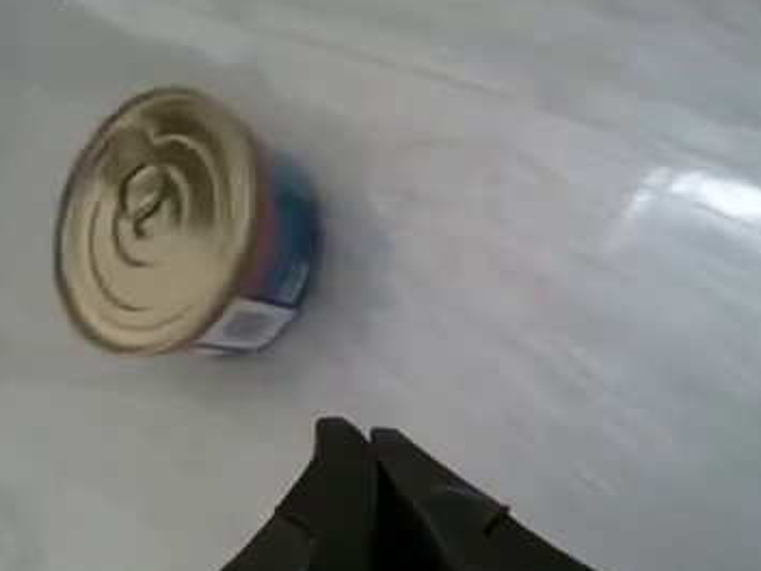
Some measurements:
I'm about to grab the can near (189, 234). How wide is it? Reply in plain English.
I'd estimate 91 mm.
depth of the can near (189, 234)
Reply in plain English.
The depth is 215 mm.
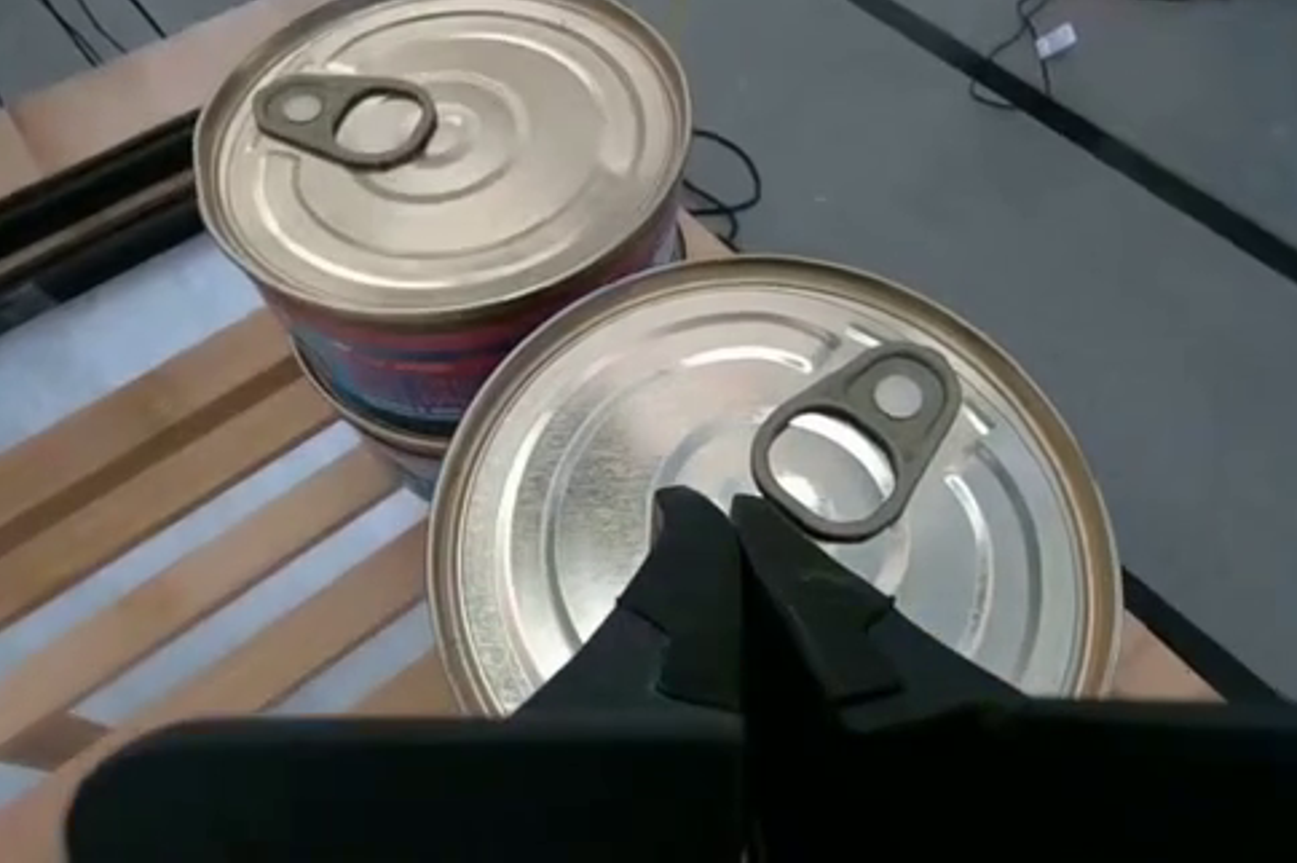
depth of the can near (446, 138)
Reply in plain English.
The depth is 152 mm.
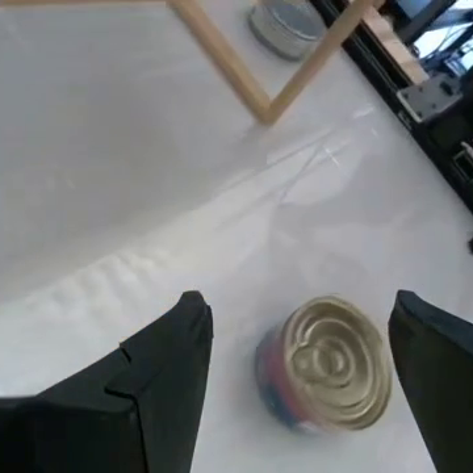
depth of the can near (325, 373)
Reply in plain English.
The depth is 265 mm.
